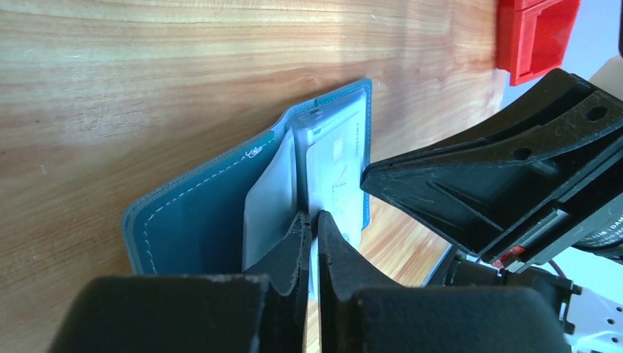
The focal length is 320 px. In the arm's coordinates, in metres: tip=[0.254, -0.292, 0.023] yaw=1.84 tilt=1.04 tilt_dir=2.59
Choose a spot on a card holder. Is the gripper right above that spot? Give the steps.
Card holder: at (182, 222)
Going straight down, the gripper lands at: (286, 208)
Error right in the picture ≈ -0.061 m
Error up in the picture ≈ 0.014 m (measured parallel to the ground, though from here the point appears below the landing spot)
Picture right, in the arm's axes = (cos(yaw), sin(yaw)) = (cos(1.84), sin(1.84)) = (-0.266, 0.964)
Picture up, in the arm's axes = (-sin(yaw), cos(yaw)) = (-0.964, -0.266)
Move = error right * picture right + error up * picture up = -0.061 * (-0.266, 0.964) + 0.014 * (-0.964, -0.266) = (0.003, -0.063) m
Goal = tip + move = (0.254, -0.292) + (0.003, -0.063) = (0.257, -0.355) m
Distance to move = sqrt(0.003^2 + (-0.063)^2) = 0.063 m
Lined up (within 0.02 m)? 0.063 >= 0.02, so no
